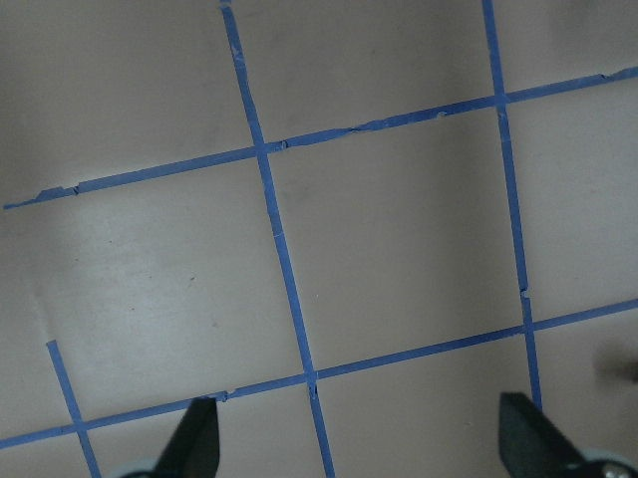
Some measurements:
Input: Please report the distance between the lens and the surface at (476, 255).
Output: The surface at (476, 255) sits about 0.480 m away.
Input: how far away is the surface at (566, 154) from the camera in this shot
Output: Somewhere near 0.466 m.
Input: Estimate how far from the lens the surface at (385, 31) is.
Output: 0.435 m, roughly.
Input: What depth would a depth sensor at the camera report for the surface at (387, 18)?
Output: 0.432 m from the camera.
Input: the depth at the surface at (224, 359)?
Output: Looks like 0.484 m.
